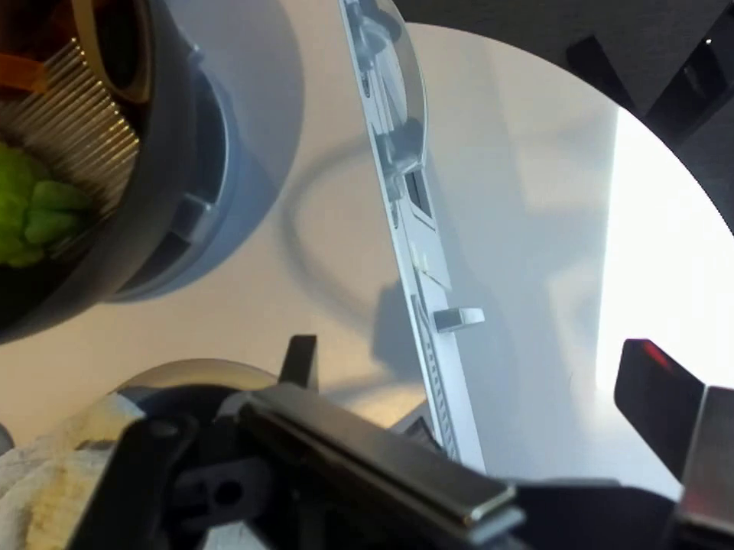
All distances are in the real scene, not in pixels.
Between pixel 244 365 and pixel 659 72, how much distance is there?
1.440 metres

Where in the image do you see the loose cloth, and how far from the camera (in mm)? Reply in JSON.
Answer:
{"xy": [29, 493], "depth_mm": 221}

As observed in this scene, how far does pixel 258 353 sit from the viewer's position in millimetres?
251

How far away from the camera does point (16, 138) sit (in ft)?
0.789

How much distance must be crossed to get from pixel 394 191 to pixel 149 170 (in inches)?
4.96

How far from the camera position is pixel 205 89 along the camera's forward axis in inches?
9.69

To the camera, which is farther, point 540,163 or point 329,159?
point 540,163

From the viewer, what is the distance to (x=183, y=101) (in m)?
0.181

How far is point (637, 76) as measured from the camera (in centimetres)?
136.6

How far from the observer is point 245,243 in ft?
0.836

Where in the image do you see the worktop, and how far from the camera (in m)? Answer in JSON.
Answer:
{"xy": [339, 244], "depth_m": 0.245}

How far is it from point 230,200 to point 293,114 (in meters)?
0.049

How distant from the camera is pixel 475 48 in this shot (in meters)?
0.698

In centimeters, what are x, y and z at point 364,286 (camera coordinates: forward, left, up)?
(24.2, 0.1, -0.5)

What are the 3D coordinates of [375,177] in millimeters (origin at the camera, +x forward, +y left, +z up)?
(244, -3, 42)

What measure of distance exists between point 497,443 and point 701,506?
0.602m

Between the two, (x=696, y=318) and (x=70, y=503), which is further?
(x=696, y=318)

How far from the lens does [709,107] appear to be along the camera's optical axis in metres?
0.910
